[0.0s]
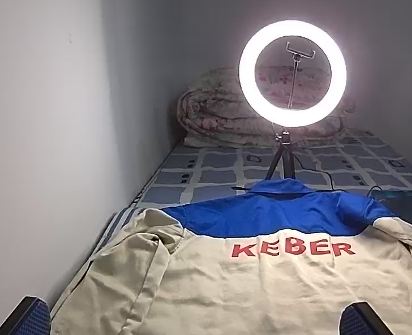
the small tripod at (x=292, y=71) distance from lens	85 cm.
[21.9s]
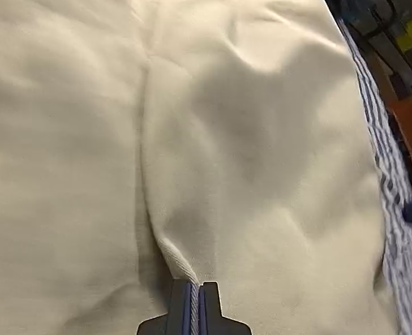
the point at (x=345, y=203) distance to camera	20 cm.
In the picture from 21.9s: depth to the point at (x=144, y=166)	15 cm.
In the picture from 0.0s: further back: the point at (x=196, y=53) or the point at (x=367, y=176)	The point at (x=196, y=53).
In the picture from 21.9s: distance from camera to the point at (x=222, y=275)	14 cm.
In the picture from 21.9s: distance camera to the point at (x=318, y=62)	23 cm.
